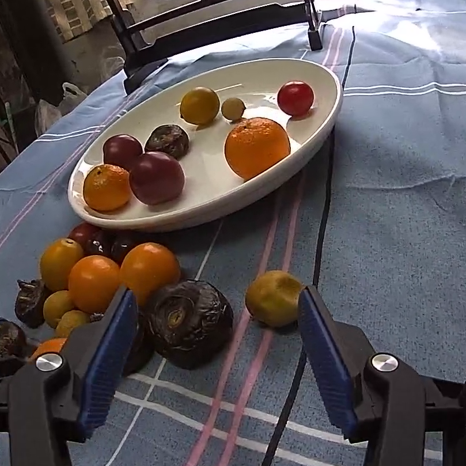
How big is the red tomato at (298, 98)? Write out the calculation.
True size ≈ 3.1 cm
Endpoints: (277, 98), (313, 98)
Apparent size = 313 - 277 = 36 px
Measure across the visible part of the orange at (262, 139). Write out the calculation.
True size ≈ 4.5 cm
Endpoints: (226, 161), (283, 128)
Apparent size = √((283 - 226)² + (161 - 128)²) = 66 px
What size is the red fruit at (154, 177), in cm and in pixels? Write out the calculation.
True size ≈ 4.1 cm
Endpoints: (130, 184), (182, 170)
Apparent size = √((182 - 130)² + (184 - 170)²) = 54 px
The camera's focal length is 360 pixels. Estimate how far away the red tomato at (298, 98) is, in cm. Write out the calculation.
Depth = focal length · true size / apparent size = 360 · 3.1 / 36 = 31.0 cm
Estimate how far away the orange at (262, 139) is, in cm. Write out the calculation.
Depth = focal length · true size / apparent size = 360 · 4.5 / 66 = 24.5 cm
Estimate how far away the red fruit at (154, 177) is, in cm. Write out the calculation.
Depth = focal length · true size / apparent size = 360 · 4.1 / 54 = 27.3 cm
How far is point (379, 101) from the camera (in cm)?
29.2
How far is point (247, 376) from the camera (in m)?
0.148
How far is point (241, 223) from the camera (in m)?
0.237
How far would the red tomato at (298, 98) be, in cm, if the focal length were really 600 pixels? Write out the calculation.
Depth = focal length · true size / apparent size = 600 · 3.1 / 36 = 51.7 cm
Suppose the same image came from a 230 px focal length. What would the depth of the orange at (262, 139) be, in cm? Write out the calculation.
Depth = focal length · true size / apparent size = 230 · 4.5 / 66 = 15.7 cm
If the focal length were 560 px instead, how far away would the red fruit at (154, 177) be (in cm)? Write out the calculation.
Depth = focal length · true size / apparent size = 560 · 4.1 / 54 = 42.5 cm
